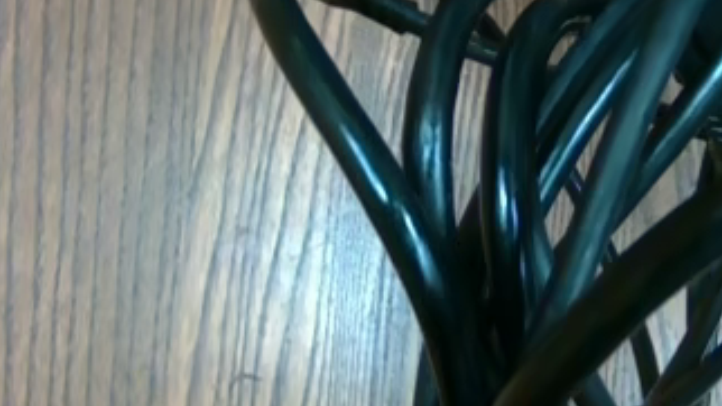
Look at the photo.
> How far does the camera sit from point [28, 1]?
about 31 cm
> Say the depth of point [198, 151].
about 28 cm
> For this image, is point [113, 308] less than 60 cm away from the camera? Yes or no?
yes
